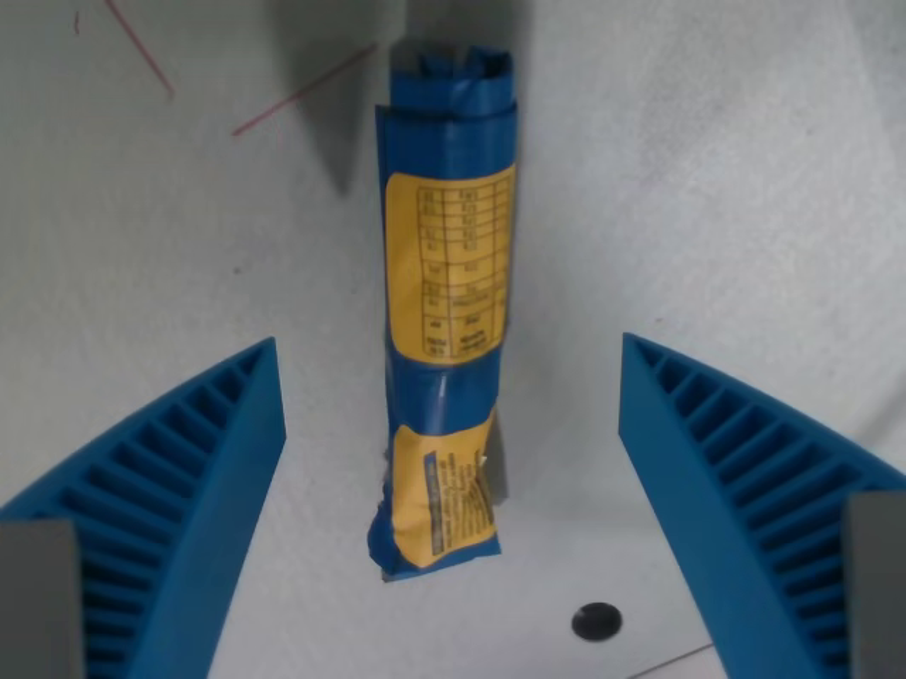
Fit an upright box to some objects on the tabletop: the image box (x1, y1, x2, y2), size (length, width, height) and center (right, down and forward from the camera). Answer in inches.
blue yellow snack wrapper: [368, 48, 517, 580]; [5.9, 1.4, 1.5]; [-0.1, 0.0, 9.3] in

